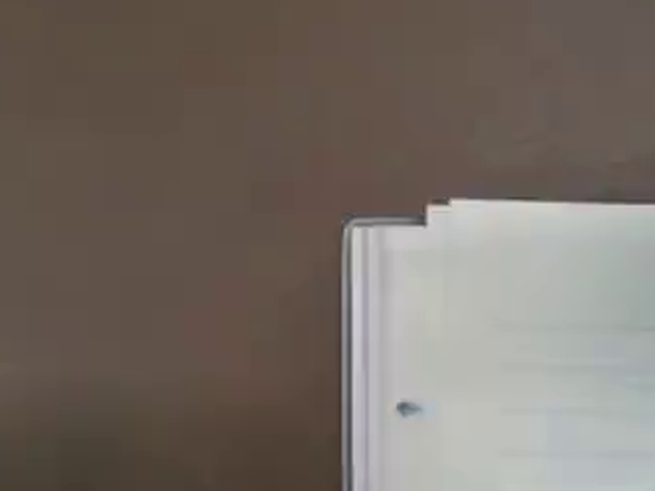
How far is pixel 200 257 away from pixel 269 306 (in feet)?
0.053

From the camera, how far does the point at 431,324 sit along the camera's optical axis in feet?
0.463

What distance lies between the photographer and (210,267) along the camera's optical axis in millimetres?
148

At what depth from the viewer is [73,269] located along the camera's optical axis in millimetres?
149

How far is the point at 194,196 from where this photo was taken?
0.149 metres

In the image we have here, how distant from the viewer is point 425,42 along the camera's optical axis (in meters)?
0.150

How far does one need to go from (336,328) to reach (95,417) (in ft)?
0.162

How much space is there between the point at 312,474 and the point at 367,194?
5.5cm

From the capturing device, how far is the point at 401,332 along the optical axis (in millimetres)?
142

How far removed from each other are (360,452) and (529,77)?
3.09 inches

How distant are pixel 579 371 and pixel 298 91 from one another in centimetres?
7.5

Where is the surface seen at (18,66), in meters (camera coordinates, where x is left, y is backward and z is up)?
(0.060, -0.153, 0.034)

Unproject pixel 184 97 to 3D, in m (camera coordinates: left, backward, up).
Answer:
(0.027, -0.151, 0.028)

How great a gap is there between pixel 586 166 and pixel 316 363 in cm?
6.4

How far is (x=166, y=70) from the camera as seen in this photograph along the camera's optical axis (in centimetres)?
15.2

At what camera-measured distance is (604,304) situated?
0.140 meters

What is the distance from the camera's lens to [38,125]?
0.151 meters

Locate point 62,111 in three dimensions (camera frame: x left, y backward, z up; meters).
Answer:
(0.051, -0.152, 0.026)
